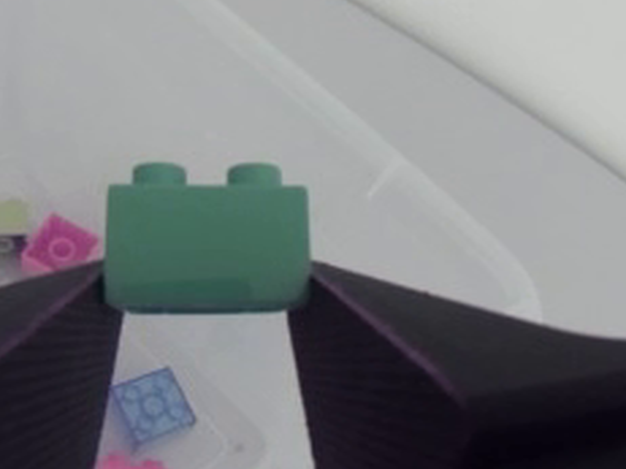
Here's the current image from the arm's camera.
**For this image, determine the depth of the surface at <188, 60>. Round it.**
8 in.

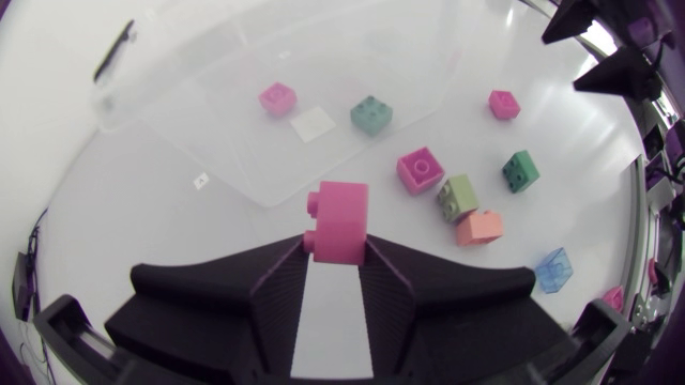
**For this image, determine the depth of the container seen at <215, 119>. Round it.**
4 in.

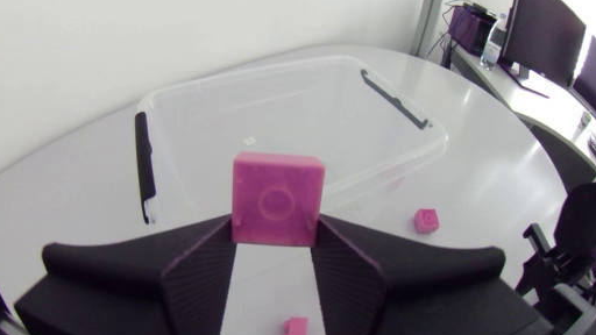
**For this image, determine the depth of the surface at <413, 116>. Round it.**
11 in.

